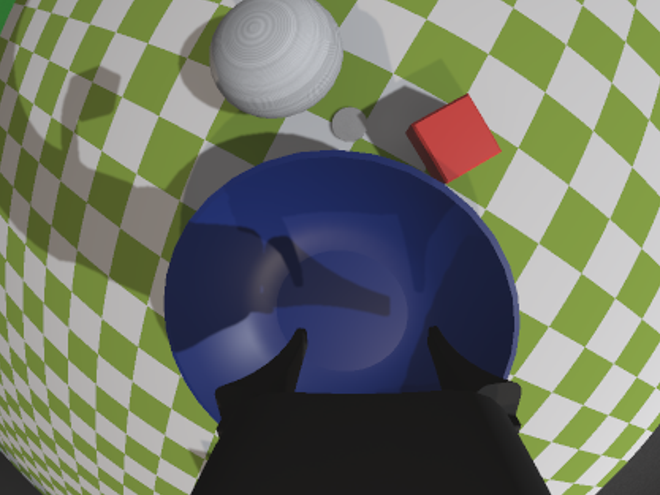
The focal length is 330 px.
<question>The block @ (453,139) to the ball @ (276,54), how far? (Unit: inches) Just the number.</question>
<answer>3.5</answer>
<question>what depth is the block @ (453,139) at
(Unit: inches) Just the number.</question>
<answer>5.6</answer>
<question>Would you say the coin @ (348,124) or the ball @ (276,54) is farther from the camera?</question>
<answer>coin</answer>
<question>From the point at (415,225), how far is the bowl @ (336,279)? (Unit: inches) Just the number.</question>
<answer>2.3</answer>
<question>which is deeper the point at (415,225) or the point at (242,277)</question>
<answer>point at (242,277)</answer>
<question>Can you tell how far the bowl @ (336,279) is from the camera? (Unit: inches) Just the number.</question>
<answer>7.7</answer>
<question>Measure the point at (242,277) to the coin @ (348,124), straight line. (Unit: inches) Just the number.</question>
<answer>4.2</answer>
